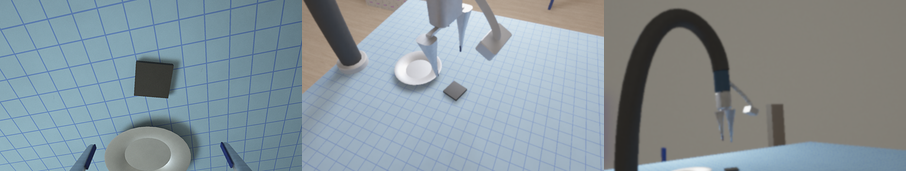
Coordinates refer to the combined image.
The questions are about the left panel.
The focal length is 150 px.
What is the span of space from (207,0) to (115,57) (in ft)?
0.403

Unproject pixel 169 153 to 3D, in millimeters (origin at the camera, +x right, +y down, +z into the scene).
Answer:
(31, 113, 259)

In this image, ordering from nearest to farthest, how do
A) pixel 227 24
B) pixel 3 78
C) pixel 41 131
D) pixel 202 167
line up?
pixel 227 24 < pixel 3 78 < pixel 41 131 < pixel 202 167

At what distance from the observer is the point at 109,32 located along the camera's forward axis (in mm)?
180

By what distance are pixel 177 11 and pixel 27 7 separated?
0.163 meters

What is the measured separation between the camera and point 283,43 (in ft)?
0.619

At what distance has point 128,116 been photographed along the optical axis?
9.10 inches

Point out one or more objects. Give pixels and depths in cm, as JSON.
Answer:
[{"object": "tile", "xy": [152, 79], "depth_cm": 19.8}, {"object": "plate", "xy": [147, 151], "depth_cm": 25.7}]

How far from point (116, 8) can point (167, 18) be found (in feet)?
0.188

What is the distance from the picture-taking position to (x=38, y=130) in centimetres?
24.0

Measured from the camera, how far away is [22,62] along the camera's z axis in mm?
194

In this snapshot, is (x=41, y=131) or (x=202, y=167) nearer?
(x=41, y=131)

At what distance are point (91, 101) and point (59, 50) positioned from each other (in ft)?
0.253

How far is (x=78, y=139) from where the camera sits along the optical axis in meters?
0.249

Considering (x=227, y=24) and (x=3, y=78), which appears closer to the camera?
(x=227, y=24)

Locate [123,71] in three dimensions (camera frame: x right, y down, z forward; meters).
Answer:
(-0.035, -0.018, 0.201)

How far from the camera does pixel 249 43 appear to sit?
188 mm

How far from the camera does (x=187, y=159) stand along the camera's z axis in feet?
0.831
